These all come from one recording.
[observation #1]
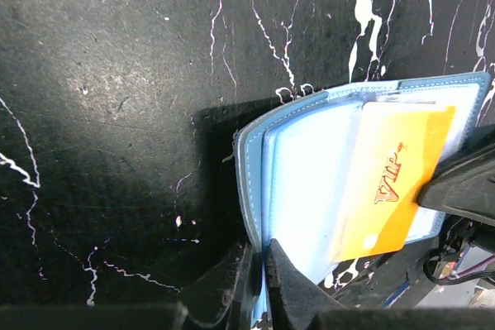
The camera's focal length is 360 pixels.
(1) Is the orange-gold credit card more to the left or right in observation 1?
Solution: Right.
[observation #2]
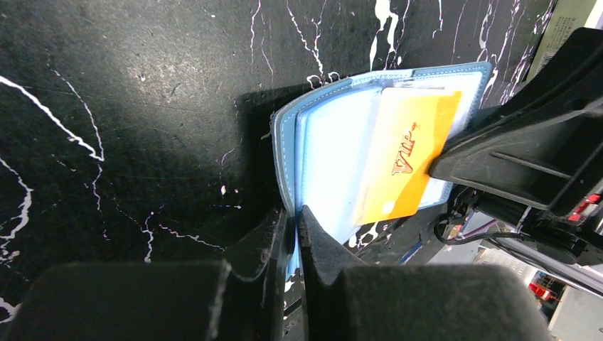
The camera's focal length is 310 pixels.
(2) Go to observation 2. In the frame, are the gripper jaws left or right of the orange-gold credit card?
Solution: Left.
